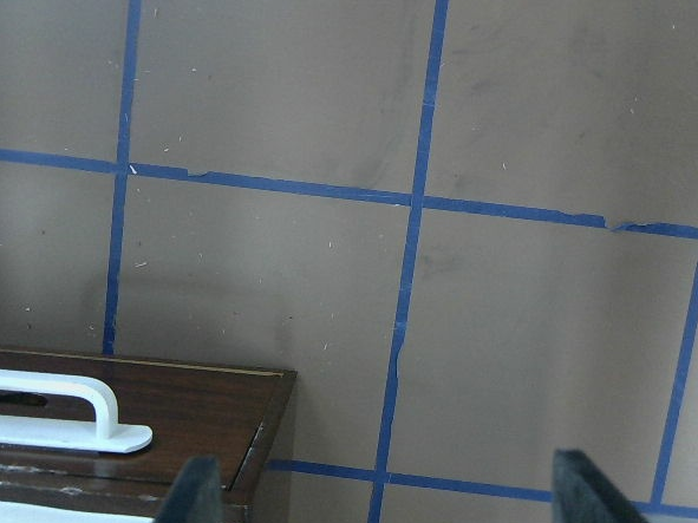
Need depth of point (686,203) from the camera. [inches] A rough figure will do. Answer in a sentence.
The depth of point (686,203) is 18 in.
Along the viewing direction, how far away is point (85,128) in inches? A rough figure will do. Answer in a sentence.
The depth of point (85,128) is 18 in.
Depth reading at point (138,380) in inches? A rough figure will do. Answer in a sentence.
Point (138,380) has a depth from the camera of 16 in.
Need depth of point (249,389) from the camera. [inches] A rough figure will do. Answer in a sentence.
Point (249,389) sits 16 in from the camera.
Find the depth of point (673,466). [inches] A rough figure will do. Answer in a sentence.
Relative to the camera, point (673,466) sits at a depth of 18 in.
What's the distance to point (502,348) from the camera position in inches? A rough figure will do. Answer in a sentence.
Point (502,348) has a depth from the camera of 18 in.
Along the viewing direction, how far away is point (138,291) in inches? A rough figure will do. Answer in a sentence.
The distance between the camera and point (138,291) comes out to 18 in.
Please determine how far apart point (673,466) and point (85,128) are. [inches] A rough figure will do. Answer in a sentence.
The distance separating point (673,466) and point (85,128) is roughly 22 in.
